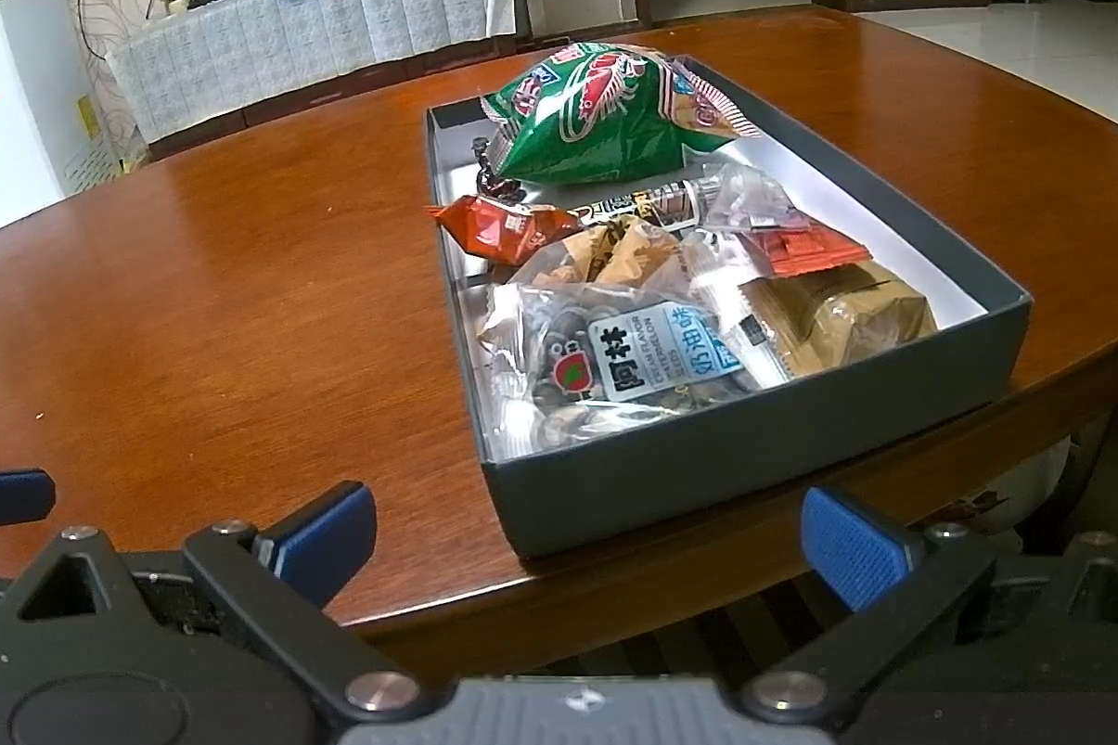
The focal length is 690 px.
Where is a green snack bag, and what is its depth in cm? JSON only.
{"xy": [597, 113], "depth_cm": 33.6}
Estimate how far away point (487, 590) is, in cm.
19.3
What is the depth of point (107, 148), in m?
1.955
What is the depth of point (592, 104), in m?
0.332
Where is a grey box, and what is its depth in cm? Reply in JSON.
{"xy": [567, 498], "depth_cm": 18.5}
